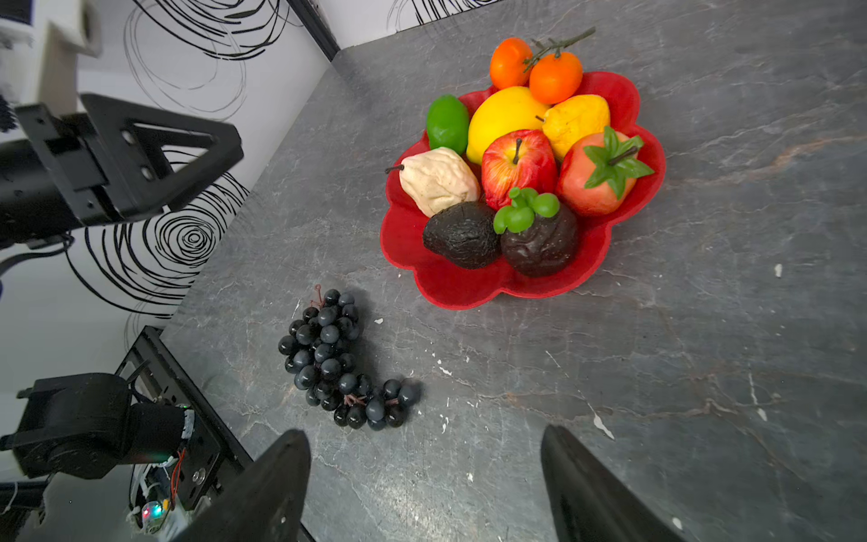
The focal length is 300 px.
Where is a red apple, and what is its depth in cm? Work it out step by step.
Position in the image: (519, 162)
Endpoints: (481, 178), (553, 155)
Size in pixels = sqrt((553 - 481)^2 + (178 - 155)^2) = 76 px
True size ≈ 6.1 cm
Depth = focal length * true size / size in pixels = 300 * 6.1 / 76 = 24.1 cm
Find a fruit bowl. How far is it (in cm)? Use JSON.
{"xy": [455, 288], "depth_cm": 27.2}
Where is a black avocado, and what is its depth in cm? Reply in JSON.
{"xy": [459, 235], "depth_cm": 26.7}
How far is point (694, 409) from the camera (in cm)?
19.2
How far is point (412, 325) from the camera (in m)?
0.32
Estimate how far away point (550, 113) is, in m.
0.26
